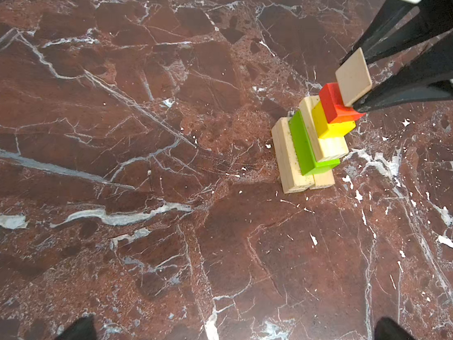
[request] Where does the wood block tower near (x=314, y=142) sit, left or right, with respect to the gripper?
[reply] Right.
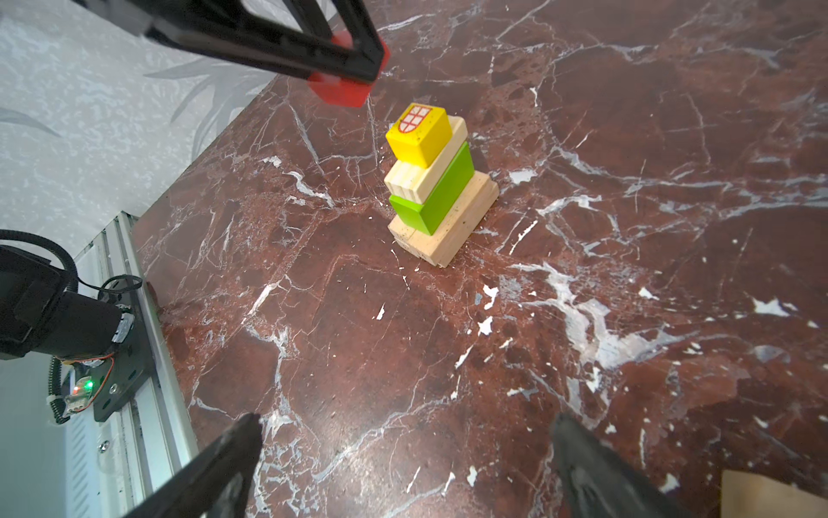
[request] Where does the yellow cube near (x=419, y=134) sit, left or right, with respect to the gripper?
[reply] Right.
